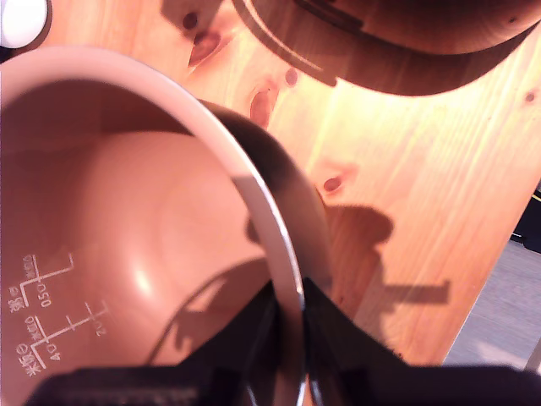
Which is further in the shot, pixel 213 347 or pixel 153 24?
pixel 153 24

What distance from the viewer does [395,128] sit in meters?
0.336

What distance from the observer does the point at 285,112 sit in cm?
36.0

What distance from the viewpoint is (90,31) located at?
40.2cm

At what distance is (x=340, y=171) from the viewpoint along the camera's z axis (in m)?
0.356

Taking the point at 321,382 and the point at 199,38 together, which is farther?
the point at 199,38

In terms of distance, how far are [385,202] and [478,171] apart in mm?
80

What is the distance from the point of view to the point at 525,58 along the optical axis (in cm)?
30.8

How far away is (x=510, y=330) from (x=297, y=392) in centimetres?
118.5

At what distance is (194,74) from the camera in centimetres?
37.7

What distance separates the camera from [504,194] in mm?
325

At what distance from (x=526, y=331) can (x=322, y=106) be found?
3.444 feet

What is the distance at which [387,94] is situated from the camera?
333 millimetres

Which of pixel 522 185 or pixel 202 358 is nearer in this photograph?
pixel 202 358

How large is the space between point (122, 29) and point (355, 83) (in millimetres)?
242

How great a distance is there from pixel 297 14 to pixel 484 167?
0.686 ft

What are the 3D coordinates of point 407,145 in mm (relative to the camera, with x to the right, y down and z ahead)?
(117, -49, 336)

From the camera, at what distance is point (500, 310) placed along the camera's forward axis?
105.7cm

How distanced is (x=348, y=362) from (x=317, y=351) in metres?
0.019

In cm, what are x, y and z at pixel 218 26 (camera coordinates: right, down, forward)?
(-5.1, -16.4, 36.2)

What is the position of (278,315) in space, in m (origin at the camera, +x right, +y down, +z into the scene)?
(0.002, 0.033, 0.112)
